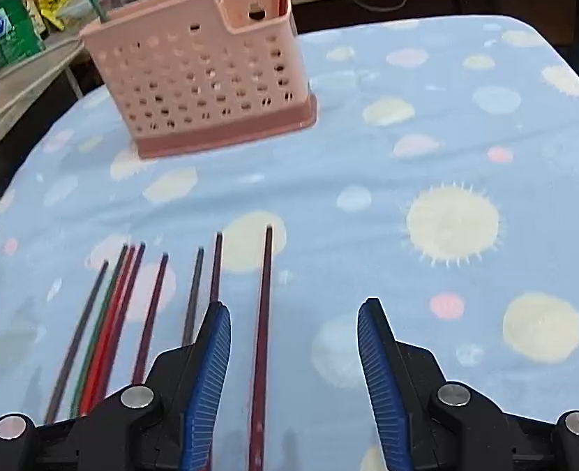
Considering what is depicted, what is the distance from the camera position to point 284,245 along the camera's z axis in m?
0.293

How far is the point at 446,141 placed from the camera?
0.321m

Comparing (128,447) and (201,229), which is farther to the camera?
(201,229)

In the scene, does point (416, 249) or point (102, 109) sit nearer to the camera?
point (416, 249)

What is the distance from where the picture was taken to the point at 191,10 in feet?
0.992

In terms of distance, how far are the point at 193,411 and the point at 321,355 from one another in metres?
0.160

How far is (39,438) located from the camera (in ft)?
0.225

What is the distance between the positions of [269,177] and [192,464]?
0.284 metres

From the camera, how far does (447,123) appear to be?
337 millimetres

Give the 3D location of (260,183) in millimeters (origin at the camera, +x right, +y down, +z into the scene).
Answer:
(-23, -41, 338)

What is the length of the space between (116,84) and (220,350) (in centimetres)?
33.7

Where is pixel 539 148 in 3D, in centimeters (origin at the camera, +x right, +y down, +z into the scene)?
(19.4, -6.4, 29.1)

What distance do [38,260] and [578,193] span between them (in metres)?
0.448

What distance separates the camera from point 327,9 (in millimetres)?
658

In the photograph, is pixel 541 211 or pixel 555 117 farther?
pixel 555 117

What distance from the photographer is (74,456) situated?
6.7 cm

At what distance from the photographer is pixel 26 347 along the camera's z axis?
285mm

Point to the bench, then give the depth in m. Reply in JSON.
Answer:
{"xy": [536, 186], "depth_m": 0.269}
